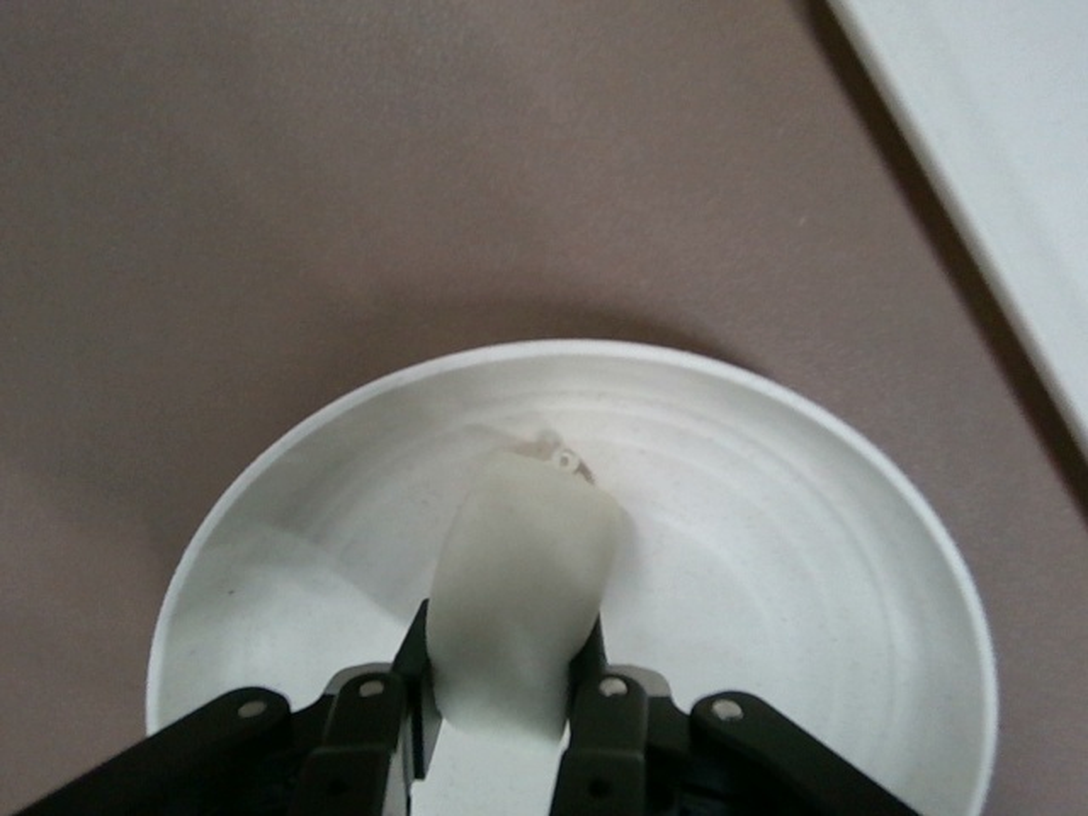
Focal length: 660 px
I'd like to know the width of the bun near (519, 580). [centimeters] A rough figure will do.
3 cm.
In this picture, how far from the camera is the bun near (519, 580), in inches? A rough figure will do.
5 in.
